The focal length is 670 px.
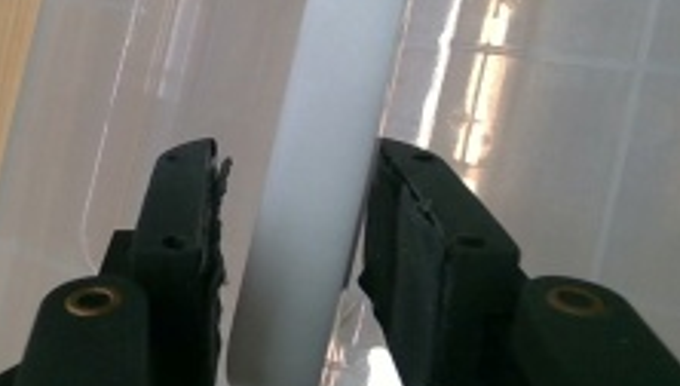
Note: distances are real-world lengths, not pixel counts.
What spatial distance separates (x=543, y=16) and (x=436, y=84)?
5.0 cm

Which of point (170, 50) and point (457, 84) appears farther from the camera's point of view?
point (170, 50)

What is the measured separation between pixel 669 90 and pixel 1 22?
368mm

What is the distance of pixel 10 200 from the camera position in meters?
0.376

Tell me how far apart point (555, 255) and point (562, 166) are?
1.40 inches

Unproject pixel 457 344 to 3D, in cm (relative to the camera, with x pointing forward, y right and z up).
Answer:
(8.2, 1.3, -1.7)

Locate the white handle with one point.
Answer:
(332, 96)

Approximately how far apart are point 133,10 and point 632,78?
24.6 cm

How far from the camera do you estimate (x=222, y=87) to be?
0.332m

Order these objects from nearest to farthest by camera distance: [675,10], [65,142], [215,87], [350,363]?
[675,10] → [350,363] → [215,87] → [65,142]

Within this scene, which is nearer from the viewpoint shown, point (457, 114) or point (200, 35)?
point (457, 114)

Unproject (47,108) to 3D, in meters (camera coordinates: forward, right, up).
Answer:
(0.373, -0.174, 0.050)

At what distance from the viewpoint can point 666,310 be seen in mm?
272

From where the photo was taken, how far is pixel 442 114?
299 mm

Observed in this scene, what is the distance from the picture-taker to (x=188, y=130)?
0.337m

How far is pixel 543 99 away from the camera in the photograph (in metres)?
0.288

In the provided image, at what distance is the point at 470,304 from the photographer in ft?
0.263

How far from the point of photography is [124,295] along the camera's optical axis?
0.231ft
